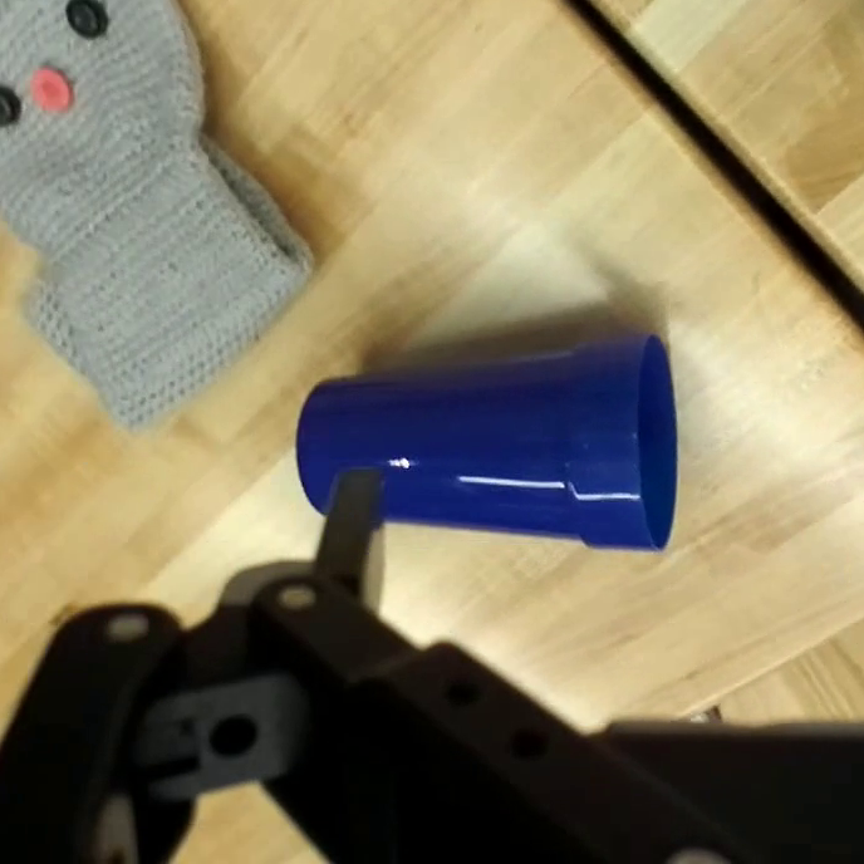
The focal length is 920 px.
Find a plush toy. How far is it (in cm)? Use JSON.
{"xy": [43, 43], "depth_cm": 41.1}
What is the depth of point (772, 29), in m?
0.350
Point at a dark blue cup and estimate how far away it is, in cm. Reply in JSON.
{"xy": [523, 445], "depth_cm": 35.7}
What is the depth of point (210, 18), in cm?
40.7
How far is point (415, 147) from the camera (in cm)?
40.2
